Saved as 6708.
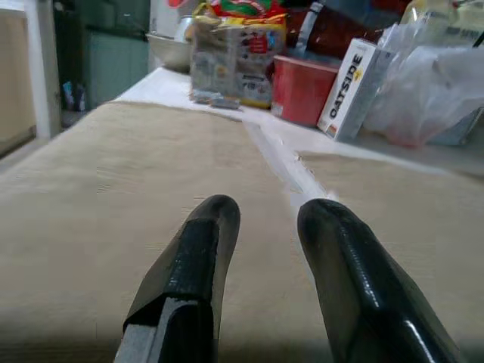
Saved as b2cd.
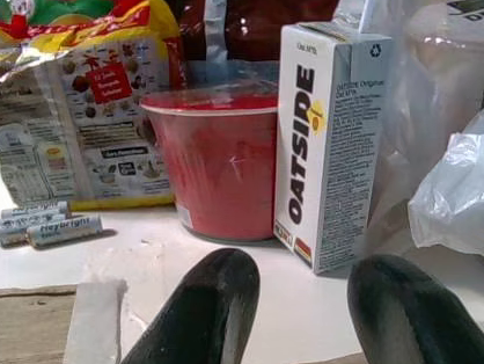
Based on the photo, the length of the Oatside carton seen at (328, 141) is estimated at 12.2 cm.
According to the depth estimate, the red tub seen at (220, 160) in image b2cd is 26.0 cm from the camera.
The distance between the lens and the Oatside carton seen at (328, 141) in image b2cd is 21.1 cm.
